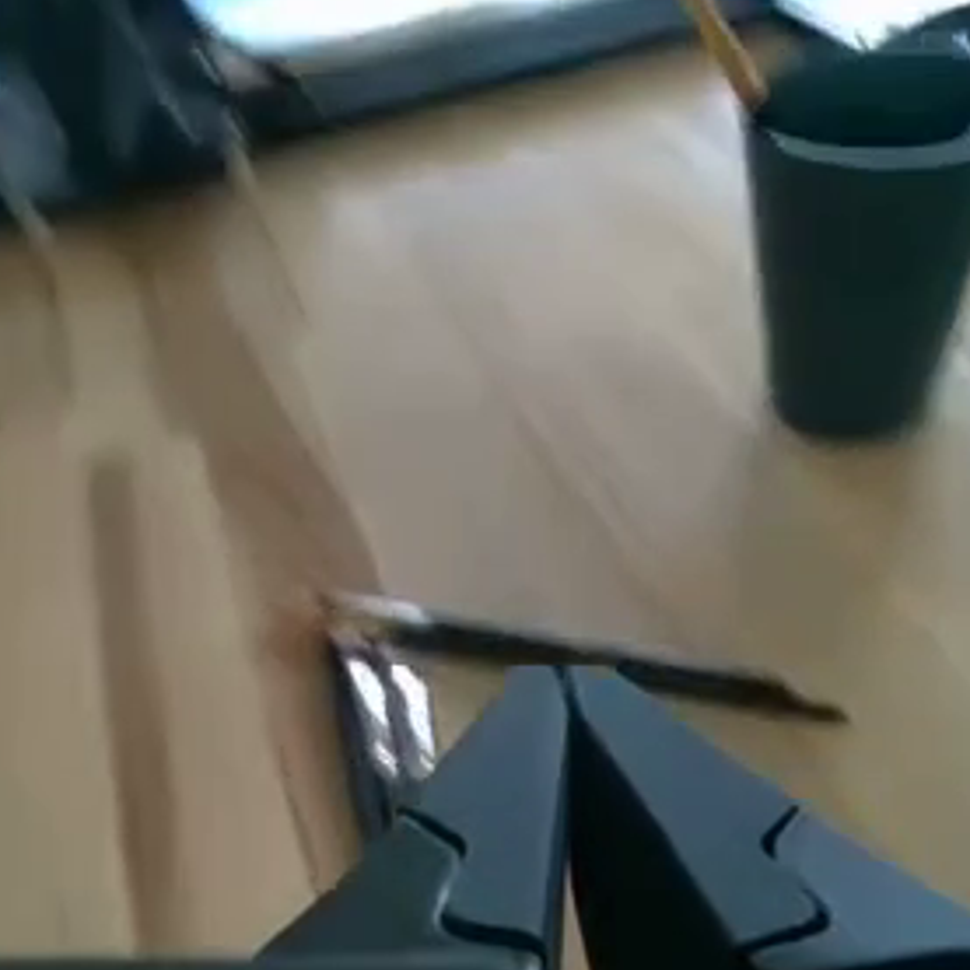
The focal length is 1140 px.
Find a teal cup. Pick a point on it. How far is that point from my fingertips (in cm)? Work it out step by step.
Where the fingertips would meet: at (582, 704), depth ~ 10.9 cm
Teal cup: at (887, 127), depth ~ 35.4 cm
Ahead = object depth - fingertip depth = 35.4 - 10.9 = 24.5 cm
Right of the fingertips ~ 12.0 cm
Down from the fingertips ~ -13.9 cm
Total distance = sqrt(ahead**2 + right**2 + down**2) = sqrt(24.5**2 + 12.0**2 + (-13.9)**2) = 30.6 cm
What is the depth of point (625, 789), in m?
0.078
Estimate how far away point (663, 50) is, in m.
0.640
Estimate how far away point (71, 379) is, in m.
0.464
